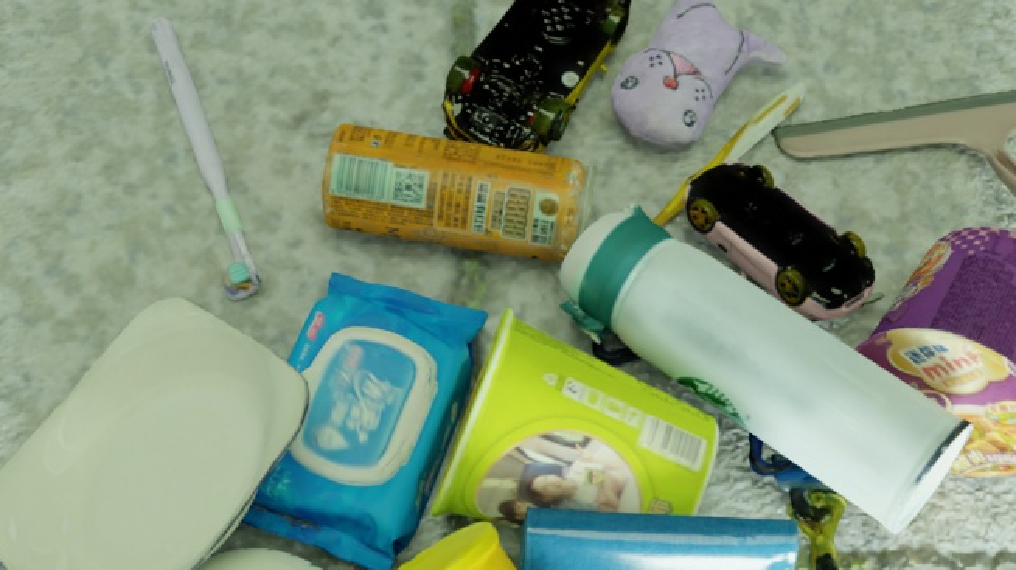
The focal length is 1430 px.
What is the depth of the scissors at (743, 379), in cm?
79.2
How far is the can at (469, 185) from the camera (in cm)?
79.0
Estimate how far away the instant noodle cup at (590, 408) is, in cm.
72.2
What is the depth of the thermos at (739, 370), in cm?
73.8
